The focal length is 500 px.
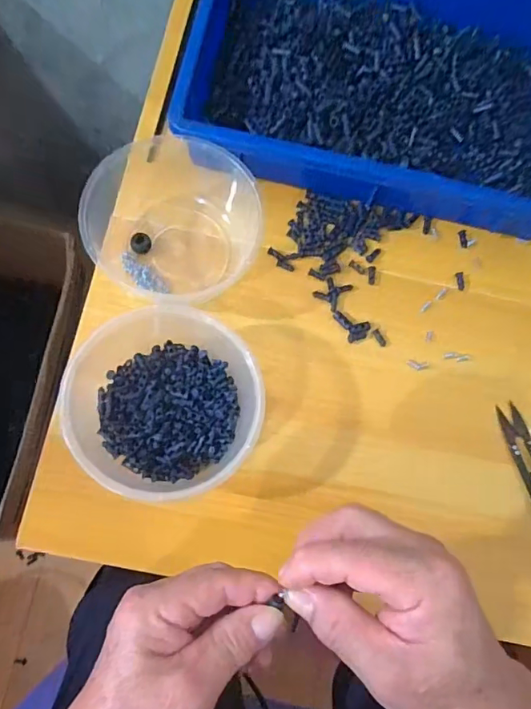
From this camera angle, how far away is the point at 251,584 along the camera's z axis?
24.6 centimetres

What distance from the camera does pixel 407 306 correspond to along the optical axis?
458 mm

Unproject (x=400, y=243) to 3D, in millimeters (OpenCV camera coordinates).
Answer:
(125, -99, 481)

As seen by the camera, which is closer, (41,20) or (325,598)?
(325,598)

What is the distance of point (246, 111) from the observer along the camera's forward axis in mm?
483

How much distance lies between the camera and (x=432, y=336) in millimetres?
447

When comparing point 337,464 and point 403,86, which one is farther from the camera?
point 403,86

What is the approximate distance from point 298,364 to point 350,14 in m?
0.335

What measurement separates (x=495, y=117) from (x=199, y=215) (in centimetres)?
30.4

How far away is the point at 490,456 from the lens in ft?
1.381

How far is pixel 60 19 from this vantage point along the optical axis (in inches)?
25.60

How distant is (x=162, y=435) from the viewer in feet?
1.252

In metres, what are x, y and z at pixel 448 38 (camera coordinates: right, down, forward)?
(0.178, -0.300, 0.531)

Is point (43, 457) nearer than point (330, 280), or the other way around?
point (43, 457)

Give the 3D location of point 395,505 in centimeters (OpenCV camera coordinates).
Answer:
(10.9, 12.9, 40.7)

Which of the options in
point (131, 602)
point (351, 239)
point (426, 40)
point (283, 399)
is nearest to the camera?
point (131, 602)

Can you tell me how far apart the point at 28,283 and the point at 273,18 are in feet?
2.287

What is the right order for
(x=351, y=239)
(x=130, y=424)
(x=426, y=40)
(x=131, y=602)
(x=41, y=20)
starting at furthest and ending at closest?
(x=41, y=20), (x=426, y=40), (x=351, y=239), (x=130, y=424), (x=131, y=602)

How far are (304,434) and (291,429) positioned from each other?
12 millimetres

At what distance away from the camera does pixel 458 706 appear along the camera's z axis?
0.202 meters

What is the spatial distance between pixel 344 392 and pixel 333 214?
16.9cm

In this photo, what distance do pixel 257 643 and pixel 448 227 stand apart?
0.406 m

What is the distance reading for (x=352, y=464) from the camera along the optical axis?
0.411 m
